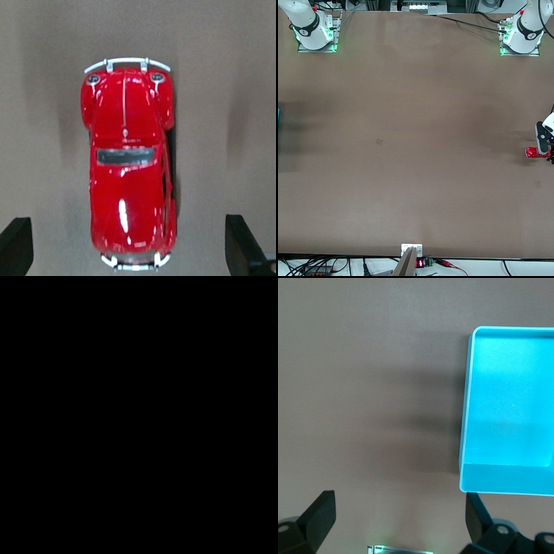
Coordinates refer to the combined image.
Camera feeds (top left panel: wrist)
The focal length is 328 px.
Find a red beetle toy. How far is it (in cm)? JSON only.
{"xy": [127, 171], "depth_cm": 15.1}
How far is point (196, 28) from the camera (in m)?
0.170
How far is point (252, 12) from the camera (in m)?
0.167
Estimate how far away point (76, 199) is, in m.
0.189
